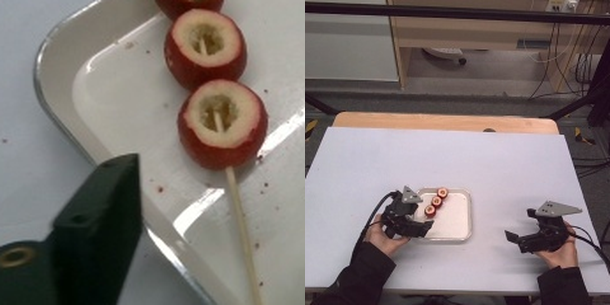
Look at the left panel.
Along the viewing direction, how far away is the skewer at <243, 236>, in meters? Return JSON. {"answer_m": 0.13}
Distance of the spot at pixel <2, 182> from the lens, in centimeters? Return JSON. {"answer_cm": 15}
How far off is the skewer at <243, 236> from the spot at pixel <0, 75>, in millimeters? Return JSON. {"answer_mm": 118}
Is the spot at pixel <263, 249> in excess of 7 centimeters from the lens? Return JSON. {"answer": true}
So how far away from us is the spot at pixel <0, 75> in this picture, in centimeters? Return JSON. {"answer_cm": 17}
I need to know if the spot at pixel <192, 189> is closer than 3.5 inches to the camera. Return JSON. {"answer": false}
